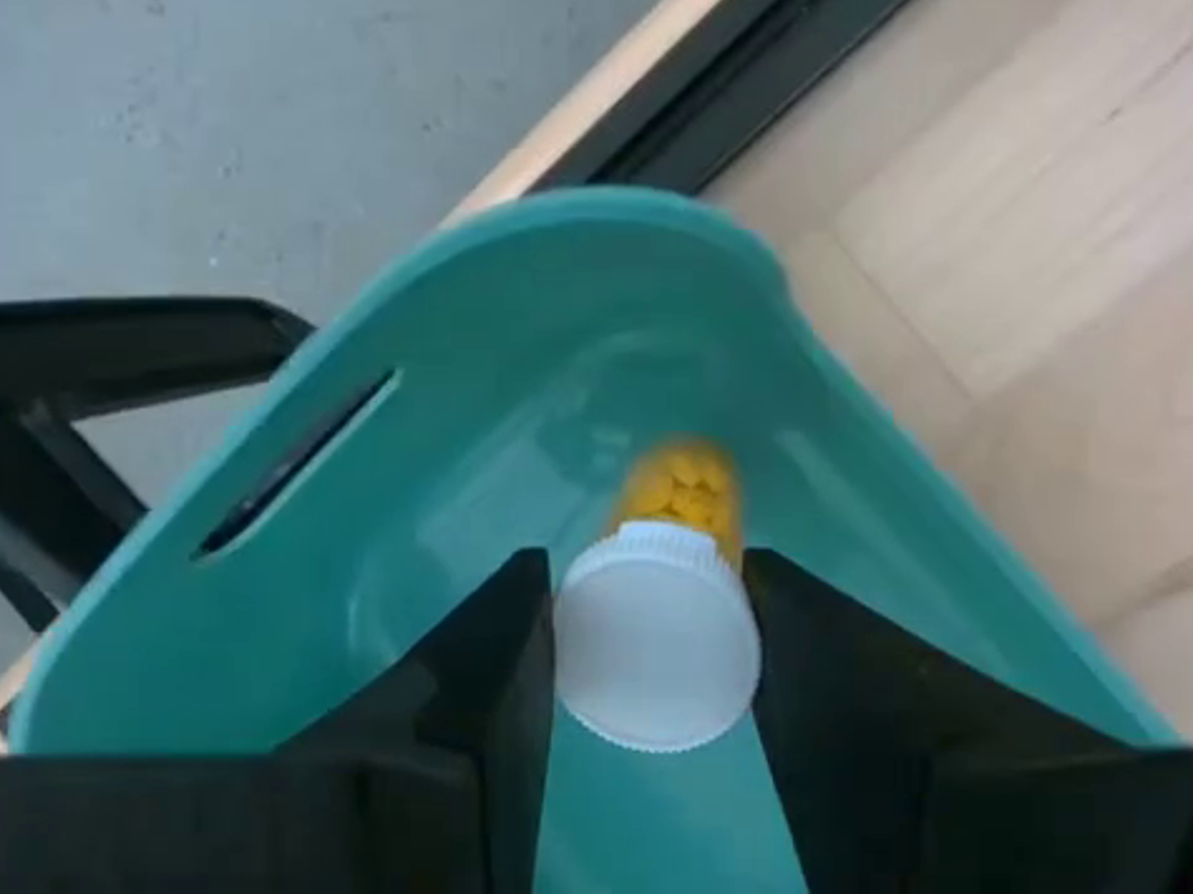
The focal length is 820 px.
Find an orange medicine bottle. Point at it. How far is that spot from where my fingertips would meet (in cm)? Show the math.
Where the fingertips would meet: at (653, 590), depth ≈ 11.0 cm
Orange medicine bottle: at (678, 492), depth ≈ 12.4 cm
Ahead = object depth − fingertip depth = 12.4 − 11.0 = 1.4 cm
Right of the fingertips ≈ 0.5 cm
Down from the fingertips ≈ -1.2 cm
Total distance = √(ahead² + right² + down²) = √(1.4² + 0.5² + (-1.2)²) = 1.9 cm
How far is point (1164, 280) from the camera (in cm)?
14.2
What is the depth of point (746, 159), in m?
0.15
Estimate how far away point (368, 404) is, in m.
0.12
